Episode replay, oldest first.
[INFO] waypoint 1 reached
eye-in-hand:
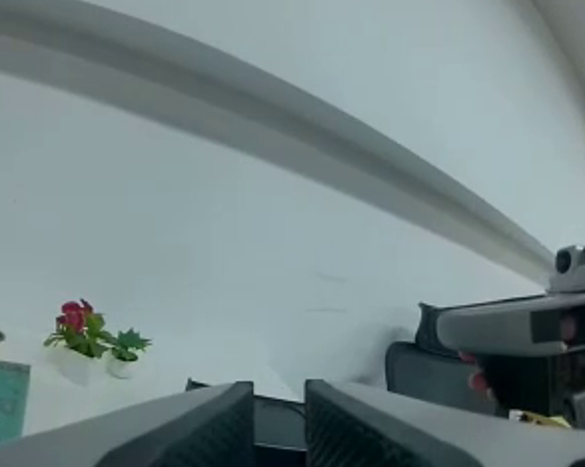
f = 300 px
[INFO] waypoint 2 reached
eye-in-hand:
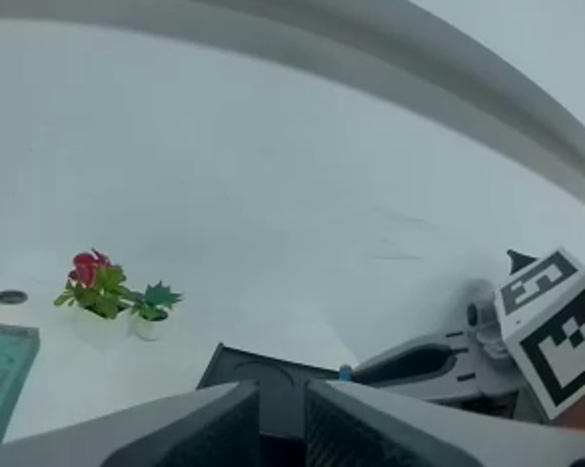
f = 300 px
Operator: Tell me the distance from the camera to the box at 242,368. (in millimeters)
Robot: 372 mm
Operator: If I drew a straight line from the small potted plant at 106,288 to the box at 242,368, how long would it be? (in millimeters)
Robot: 242 mm
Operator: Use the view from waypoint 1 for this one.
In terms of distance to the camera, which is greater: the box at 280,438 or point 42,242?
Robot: point 42,242
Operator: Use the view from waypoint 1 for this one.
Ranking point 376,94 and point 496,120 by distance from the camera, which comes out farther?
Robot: point 496,120
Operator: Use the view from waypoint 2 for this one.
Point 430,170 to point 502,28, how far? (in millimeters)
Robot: 382 mm
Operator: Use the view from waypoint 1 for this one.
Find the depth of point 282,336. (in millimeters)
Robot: 853 mm
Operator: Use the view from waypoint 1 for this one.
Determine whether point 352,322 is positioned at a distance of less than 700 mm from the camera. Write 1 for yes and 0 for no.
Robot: 0
